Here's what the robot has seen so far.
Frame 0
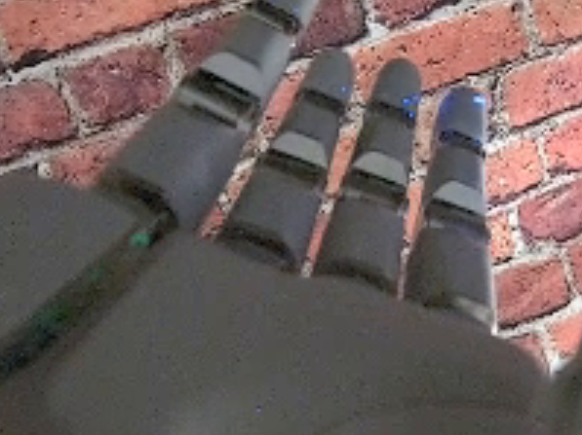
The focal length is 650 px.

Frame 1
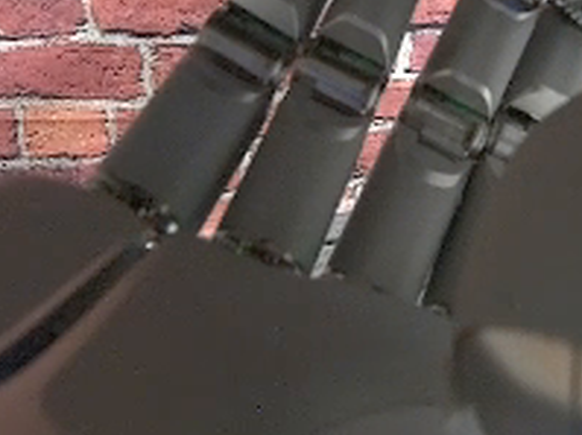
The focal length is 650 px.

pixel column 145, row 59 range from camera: 73.3 cm
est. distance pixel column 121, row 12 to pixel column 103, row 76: 7.6 cm
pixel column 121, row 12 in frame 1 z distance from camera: 69.6 cm
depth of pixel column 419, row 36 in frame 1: 74.6 cm
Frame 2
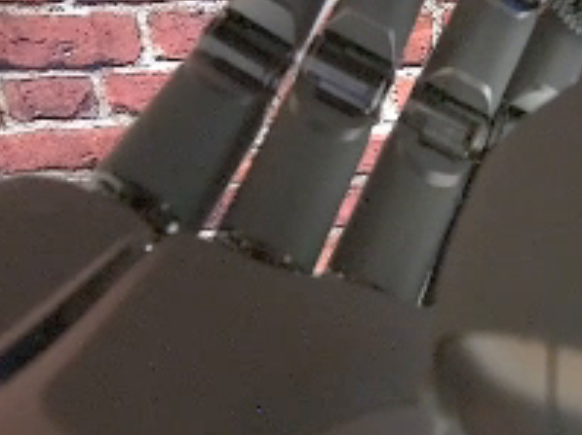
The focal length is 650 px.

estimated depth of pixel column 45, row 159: 76.3 cm
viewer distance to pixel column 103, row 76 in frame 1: 74.3 cm
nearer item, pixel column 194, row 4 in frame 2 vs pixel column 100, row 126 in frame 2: pixel column 194, row 4 in frame 2
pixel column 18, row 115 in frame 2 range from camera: 72.0 cm
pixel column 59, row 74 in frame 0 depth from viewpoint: 65.2 cm
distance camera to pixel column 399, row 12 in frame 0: 62.8 cm
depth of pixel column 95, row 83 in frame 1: 74.7 cm
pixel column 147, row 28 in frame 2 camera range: 63.8 cm
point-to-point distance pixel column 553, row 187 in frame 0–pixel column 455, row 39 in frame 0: 19.2 cm
